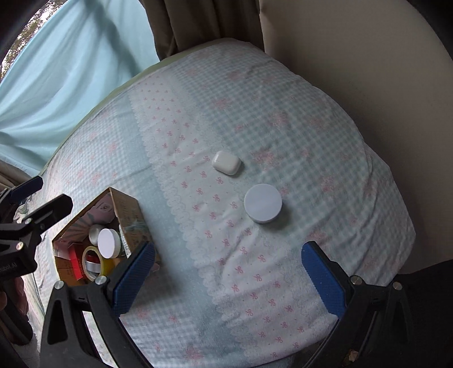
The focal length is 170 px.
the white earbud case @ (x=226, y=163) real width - 6.0cm
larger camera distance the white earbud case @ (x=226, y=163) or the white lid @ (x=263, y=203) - the white earbud case
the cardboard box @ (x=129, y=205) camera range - 33.5cm
